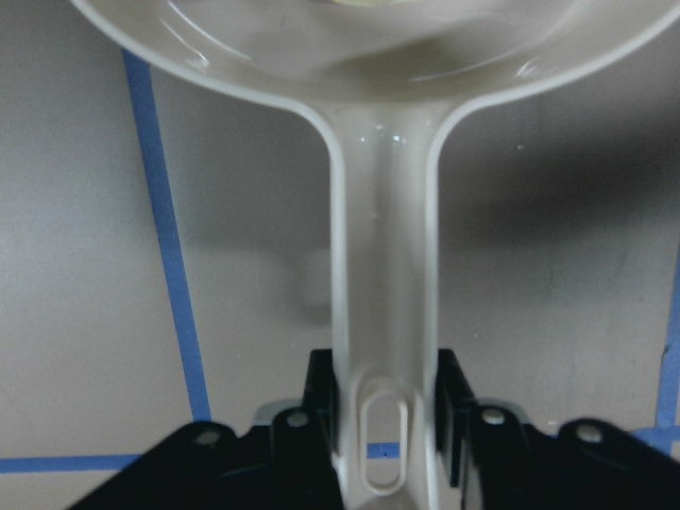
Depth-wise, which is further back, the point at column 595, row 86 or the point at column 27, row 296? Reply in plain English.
The point at column 27, row 296 sits farther back.

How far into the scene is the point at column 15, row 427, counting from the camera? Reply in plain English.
Depth: 26.5 centimeters.

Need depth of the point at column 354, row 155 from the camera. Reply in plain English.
Approximately 15.6 centimeters.

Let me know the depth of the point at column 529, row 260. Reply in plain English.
The camera is 22.9 centimeters from the point at column 529, row 260.

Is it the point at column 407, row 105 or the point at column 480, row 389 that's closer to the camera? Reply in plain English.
The point at column 407, row 105, it seems.

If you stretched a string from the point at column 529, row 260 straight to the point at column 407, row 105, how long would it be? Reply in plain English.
Straight line: 11.0 centimeters.

